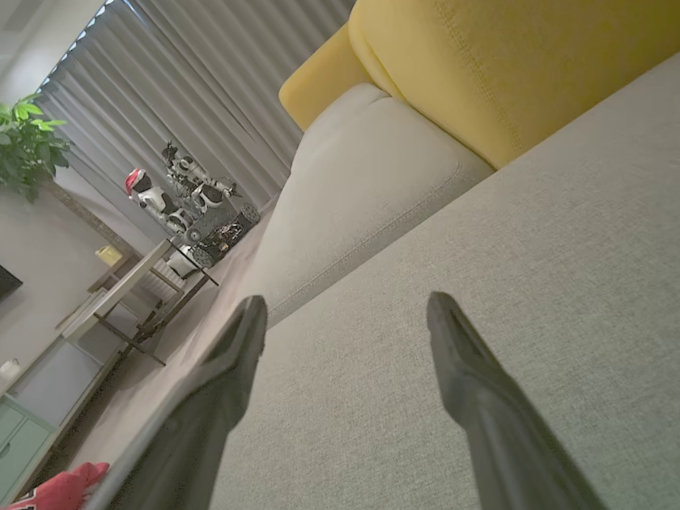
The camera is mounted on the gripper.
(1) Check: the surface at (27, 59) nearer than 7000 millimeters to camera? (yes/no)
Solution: Yes
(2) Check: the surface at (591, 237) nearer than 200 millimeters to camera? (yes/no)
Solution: No
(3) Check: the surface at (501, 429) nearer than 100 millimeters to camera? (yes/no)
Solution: Yes
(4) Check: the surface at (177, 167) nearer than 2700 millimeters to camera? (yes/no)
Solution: No
